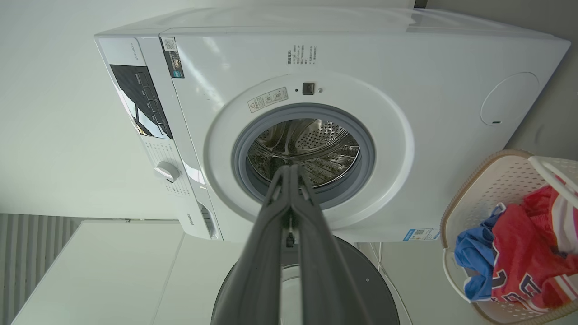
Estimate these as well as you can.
Between the spot at (292, 78) and the spot at (170, 187), the one more in the foreground is the spot at (292, 78).
When the spot at (365, 136) and the spot at (314, 90) are compared by camera distance, the farther is the spot at (365, 136).
The spot at (87, 98) lies at roughly 1011 millimeters from the camera.
